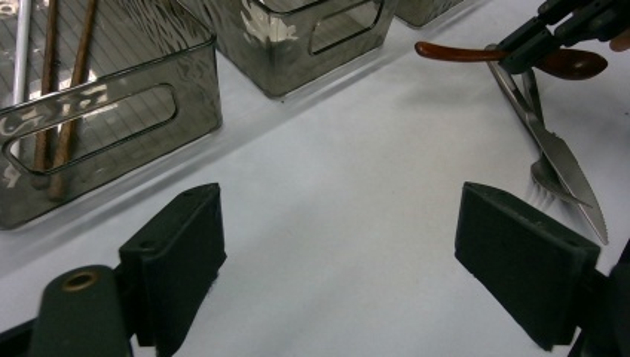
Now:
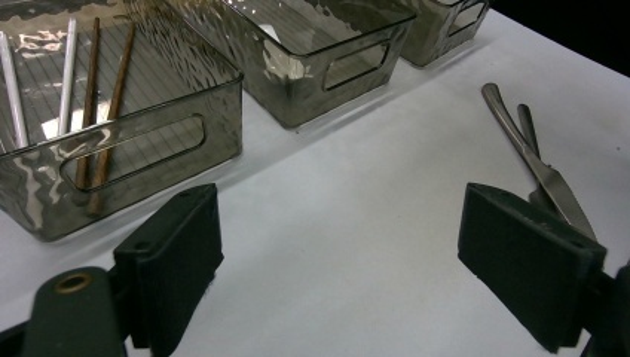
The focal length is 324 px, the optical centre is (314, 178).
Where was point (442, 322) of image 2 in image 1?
[437, 302]
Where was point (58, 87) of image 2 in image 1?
[12, 55]
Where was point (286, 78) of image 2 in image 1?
[267, 40]
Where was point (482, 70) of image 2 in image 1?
[484, 30]
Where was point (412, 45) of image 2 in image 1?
[408, 2]
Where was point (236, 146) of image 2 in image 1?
[216, 118]
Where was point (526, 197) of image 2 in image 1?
[528, 169]
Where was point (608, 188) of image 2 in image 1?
[613, 156]
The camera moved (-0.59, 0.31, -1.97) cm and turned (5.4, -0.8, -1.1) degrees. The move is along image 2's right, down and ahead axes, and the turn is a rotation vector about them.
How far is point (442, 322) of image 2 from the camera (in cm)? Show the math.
Match in image 1: (437, 302)
Lens distortion: small
Without the rotation = (437, 302) rotated by (-5.4, 0.8, 1.1) degrees = (445, 342)
Parallax in y = 342 − 322 = 20 px
Pixels from centre = 342 − 178 = 164 px
Depth = (focal length × move down − pixels from centre × move ahead) / parallax = (324 × 0.31 − 164 × (-1.97)) / 20 = (100.44 − (-323.08)) / 20 = 423.52 / 20 = 21.2 cm
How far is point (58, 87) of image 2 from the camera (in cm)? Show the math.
Match in image 1: (12, 55)
Lens distortion: small
Without the rotation = (12, 55) rotated by (-5.4, 0.8, 1.1) degrees = (31, 85)
Parallax in x = 31 − 58 = -27 px
Pixels from centre = 31 − 314 = -283 px
Depth = (focal length × move right − pixels from centre × move ahead) / parallax = (324 × (-0.59) − (-283) × (-1.97)) / (-27) = (-191.16 − 557.51) / (-27) = -748.67 / (-27) = 27.7 cm
